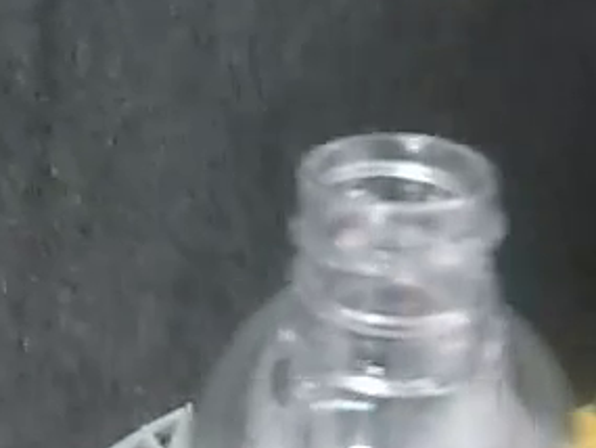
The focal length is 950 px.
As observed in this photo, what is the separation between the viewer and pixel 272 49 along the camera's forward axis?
0.125 metres

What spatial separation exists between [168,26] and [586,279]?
6.8 cm

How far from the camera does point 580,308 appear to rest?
0.455ft

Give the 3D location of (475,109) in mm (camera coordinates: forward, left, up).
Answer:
(128, -24, 15)

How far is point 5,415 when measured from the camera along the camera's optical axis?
14.7cm

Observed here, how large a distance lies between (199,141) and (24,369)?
0.152ft

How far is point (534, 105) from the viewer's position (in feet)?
0.418

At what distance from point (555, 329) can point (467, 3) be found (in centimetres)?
5.0

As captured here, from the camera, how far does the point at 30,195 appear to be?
0.133m

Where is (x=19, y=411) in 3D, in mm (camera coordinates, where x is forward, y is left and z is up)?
(147, 43, -29)

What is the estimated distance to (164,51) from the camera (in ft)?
0.410

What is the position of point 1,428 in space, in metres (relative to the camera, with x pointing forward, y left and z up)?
(0.148, 0.047, -0.032)

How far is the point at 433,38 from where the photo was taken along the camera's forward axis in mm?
124

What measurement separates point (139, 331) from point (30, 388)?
2.0cm

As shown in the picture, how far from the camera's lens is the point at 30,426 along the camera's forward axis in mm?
148

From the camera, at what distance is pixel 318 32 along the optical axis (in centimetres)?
12.4

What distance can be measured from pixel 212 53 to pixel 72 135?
0.073 feet

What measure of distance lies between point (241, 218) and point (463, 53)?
0.037m
